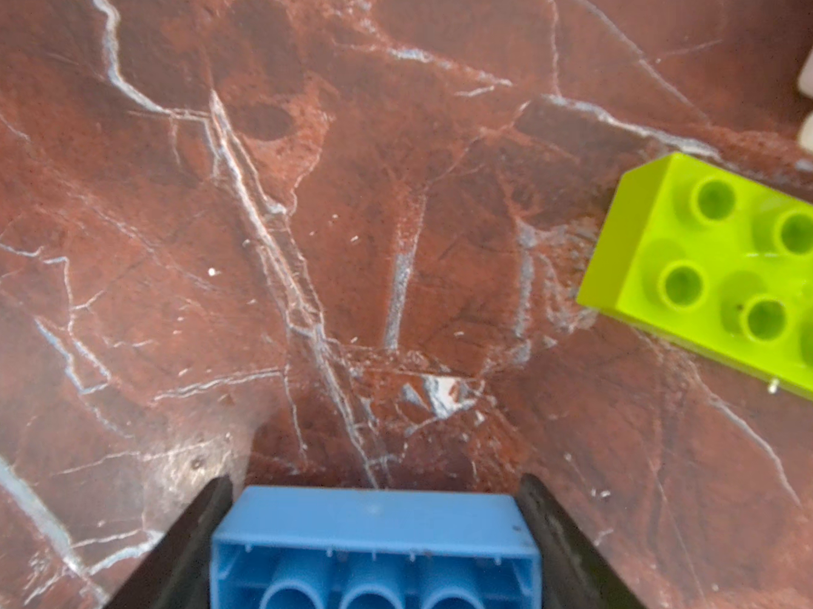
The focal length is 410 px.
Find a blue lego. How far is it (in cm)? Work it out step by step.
Pixel: (324, 561)
Edge pixels: (211, 561), (540, 561)
Size in pixels = 540 - 211 = 329 px
Real size ≈ 6.3 cm
Distance from the camera = focal length × real size / size in pixels = 410 × 6.3 / 329 = 7.9 cm
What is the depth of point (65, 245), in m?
0.107
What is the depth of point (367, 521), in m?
0.084
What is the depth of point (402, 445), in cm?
10.2
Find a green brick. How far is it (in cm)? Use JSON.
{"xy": [785, 291], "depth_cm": 7.9}
